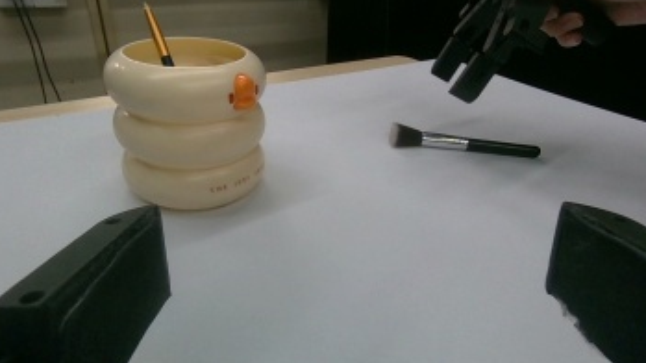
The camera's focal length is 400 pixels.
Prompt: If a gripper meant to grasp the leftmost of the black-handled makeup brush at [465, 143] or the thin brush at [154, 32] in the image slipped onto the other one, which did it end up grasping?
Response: The black-handled makeup brush

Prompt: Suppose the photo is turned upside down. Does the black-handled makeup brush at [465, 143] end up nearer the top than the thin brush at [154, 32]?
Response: Yes

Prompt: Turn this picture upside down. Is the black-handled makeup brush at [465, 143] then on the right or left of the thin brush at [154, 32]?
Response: Left

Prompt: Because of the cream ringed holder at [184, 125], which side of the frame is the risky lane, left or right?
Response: Left

